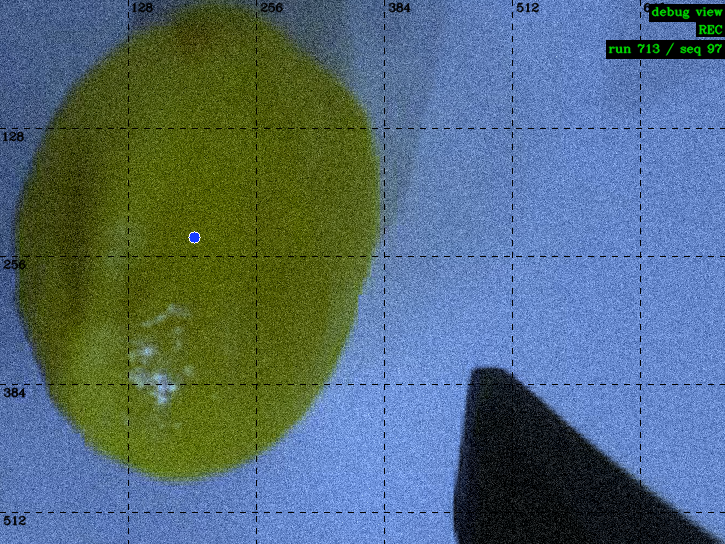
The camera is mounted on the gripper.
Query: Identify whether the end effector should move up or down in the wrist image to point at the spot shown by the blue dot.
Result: Up.
